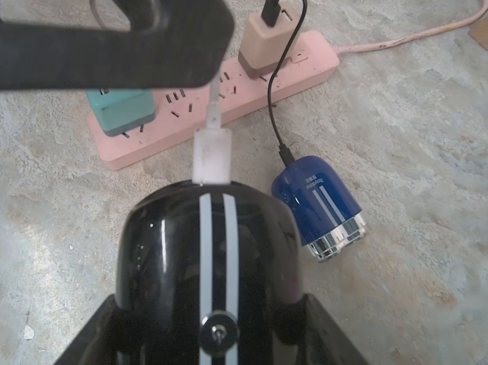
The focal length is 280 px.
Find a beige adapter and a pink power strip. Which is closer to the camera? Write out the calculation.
Beige adapter: at (263, 42), depth ~ 21.6 cm
Pink power strip: at (311, 64), depth ~ 26.5 cm
Compare the depths: 21.6 < 26.5
Closer: beige adapter
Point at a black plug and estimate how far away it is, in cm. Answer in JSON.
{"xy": [272, 8], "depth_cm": 20.3}
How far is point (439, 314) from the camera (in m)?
0.222
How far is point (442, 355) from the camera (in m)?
0.211
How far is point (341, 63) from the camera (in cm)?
30.5
